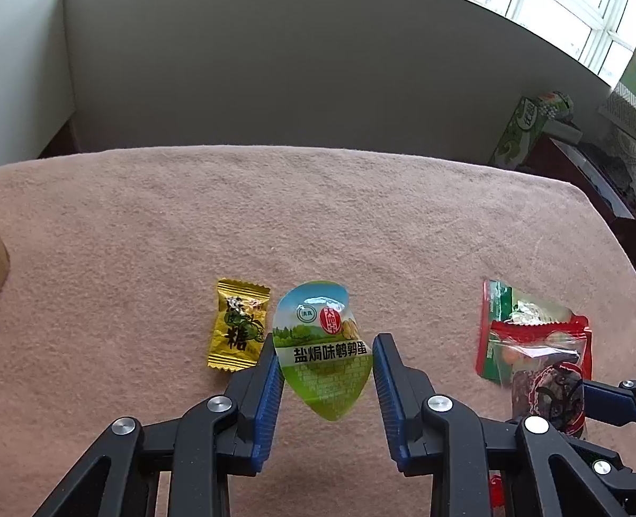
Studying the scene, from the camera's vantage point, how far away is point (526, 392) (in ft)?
0.347

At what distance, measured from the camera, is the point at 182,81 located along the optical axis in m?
0.550

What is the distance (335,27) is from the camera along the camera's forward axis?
51.9 centimetres

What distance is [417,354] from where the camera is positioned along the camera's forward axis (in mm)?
162

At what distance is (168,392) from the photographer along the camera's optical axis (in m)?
0.129

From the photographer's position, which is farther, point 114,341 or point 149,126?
point 149,126

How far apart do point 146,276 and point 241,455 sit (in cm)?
13.1

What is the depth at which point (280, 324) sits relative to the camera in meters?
0.106

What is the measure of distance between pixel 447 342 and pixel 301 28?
60.7 cm

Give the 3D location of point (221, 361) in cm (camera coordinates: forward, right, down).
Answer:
(13.8, -4.4, 4.7)

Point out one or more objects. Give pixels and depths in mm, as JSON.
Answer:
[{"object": "egg pack", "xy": [322, 347], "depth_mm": 105}]

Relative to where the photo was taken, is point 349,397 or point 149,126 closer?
point 349,397

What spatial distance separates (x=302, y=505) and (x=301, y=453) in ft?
0.078

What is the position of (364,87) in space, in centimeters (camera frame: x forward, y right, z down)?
(63.0, 9.7, -37.1)

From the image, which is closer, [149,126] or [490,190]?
[490,190]

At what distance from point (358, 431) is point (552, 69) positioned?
3.179ft

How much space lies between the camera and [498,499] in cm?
9.1

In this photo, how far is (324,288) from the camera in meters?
0.118
